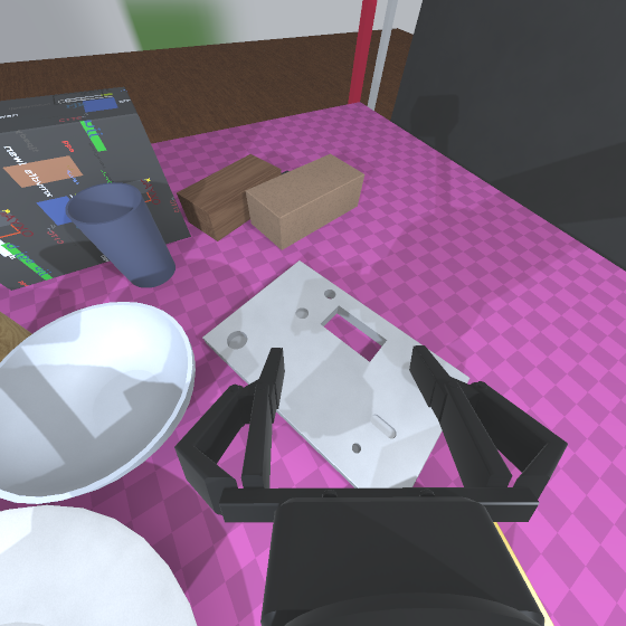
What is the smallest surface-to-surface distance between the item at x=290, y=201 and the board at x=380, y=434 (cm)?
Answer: About 3.5cm.
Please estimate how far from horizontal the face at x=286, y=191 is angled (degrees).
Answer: About 0°.
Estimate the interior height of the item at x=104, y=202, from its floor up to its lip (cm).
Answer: About 8.1cm.
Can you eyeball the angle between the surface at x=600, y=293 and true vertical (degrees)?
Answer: About 90°.
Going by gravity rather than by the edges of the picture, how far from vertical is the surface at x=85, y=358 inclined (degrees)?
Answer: About 42°.
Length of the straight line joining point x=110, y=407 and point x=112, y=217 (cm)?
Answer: About 17.2cm.
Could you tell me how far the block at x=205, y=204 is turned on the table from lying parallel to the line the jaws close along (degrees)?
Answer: About 52°.
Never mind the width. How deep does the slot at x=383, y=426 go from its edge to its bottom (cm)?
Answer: About 0.3cm.
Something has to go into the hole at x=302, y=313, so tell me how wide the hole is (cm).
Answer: About 1.3cm.
